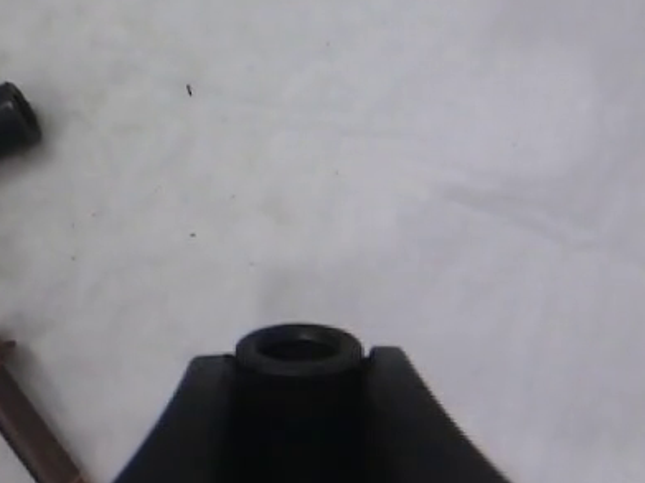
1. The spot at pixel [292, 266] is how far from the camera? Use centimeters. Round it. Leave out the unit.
21
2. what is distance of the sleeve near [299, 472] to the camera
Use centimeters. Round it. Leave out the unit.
11
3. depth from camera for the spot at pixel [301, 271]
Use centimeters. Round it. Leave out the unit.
21
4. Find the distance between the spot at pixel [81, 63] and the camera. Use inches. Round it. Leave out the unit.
8
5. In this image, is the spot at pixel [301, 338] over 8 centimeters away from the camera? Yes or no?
Yes
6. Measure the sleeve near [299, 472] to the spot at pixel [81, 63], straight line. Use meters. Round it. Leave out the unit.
0.14
